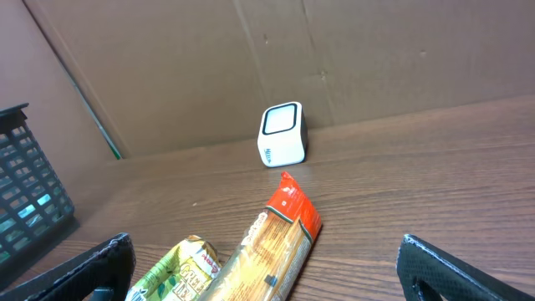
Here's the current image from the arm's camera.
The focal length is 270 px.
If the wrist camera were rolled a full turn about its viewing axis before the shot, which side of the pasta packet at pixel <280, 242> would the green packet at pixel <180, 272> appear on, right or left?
Left.
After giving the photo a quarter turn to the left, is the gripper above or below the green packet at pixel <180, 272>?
Above.
